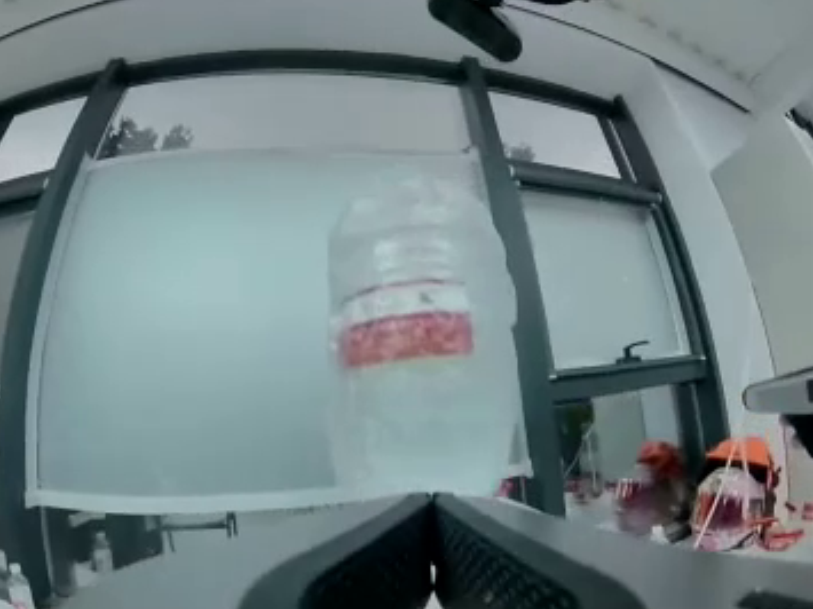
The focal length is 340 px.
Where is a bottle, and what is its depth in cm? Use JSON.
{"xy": [424, 367], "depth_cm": 40.1}
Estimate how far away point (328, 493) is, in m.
0.910
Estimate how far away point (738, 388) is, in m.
1.086
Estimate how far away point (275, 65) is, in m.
1.241
